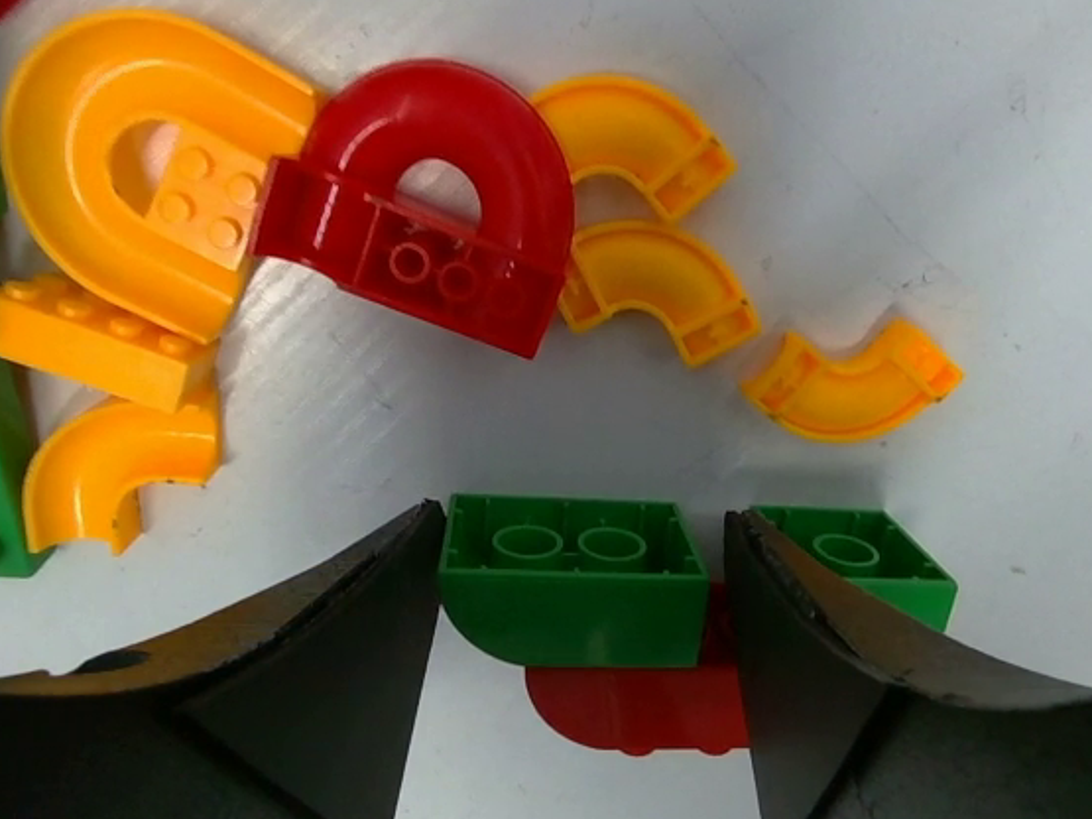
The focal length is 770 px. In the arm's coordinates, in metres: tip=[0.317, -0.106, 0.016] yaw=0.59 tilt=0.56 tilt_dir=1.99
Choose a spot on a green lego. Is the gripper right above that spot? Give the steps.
Green lego: pixel (551, 583)
Going straight down, the gripper lands at: (582, 523)
Error right in the image ≈ -0.007 m
Error up in the image ≈ 0.001 m
Image right, in the arm's axes = (cos(yaw), sin(yaw)) = (cos(0.59), sin(0.59)) = (0.831, 0.556)
Image up, in the arm's axes = (-sin(yaw), cos(yaw)) = (-0.556, 0.831)
Move = error right × image right + error up × image up = -0.007 × (0.831, 0.556) + 0.001 × (-0.556, 0.831) = (-0.006, -0.003) m
Goal = tip + move = (0.317, -0.106) + (-0.006, -0.003) = (0.311, -0.109) m
Distance to move = √((-0.006)² + (-0.003)²) = 0.007 m
Lined up (within 0.02 m)? 0.007 < 0.02, so yes
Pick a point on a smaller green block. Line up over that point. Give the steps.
Smaller green block: pixel (862, 546)
Going straight down, the gripper lands at: (582, 523)
Error right in the image ≈ 0.055 m
Error up in the image ≈ -0.006 m
Image right, in the arm's axes = (cos(yaw), sin(yaw)) = (cos(0.59), sin(0.59)) = (0.831, 0.556)
Image up, in the arm's axes = (-sin(yaw), cos(yaw)) = (-0.556, 0.831)
Move = error right × image right + error up × image up = 0.055 × (0.831, 0.556) + (-0.006) × (-0.556, 0.831) = (0.049, 0.026) m
Goal = tip + move = (0.317, -0.106) + (0.049, 0.026) = (0.366, -0.080) m
Distance to move = √(0.049² + 0.026²) = 0.055 m
Lined up to begin with (within 0.02 m)? 0.055 ≥ 0.02, so no
